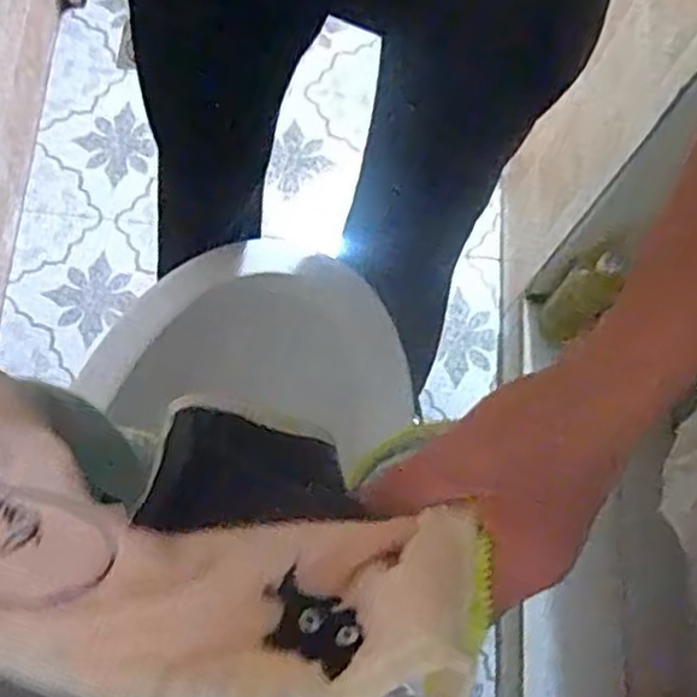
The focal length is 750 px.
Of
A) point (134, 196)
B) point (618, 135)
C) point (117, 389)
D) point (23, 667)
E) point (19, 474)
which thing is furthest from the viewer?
point (134, 196)

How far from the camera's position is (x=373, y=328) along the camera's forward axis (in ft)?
2.48

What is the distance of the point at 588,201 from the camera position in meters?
1.03

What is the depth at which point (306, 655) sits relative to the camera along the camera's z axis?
0.809ft

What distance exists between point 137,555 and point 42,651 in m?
0.04

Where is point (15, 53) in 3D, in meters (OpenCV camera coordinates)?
(-0.506, -0.435, 1.139)

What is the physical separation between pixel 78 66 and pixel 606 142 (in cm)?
85.7

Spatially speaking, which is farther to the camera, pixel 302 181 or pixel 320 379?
pixel 302 181

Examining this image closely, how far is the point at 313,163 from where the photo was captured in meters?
1.36

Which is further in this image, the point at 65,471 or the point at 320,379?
the point at 320,379

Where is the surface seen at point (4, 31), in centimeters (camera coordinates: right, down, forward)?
(-50.0, -44.7, 109.3)

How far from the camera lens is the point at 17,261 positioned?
116.7cm

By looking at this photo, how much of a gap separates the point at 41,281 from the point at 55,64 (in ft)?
1.26

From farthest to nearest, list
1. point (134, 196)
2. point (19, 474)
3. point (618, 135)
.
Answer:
1. point (134, 196)
2. point (618, 135)
3. point (19, 474)

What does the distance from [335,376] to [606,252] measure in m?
0.43

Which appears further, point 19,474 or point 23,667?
point 19,474

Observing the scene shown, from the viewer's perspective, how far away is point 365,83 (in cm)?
135.5

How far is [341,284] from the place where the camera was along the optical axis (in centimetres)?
76.0

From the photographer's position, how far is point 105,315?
3.818ft

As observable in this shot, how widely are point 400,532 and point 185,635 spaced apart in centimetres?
9.6

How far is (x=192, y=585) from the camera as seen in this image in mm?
236

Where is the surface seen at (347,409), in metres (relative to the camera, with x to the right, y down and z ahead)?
(-0.006, 0.064, 0.746)

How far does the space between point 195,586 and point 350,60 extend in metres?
1.24
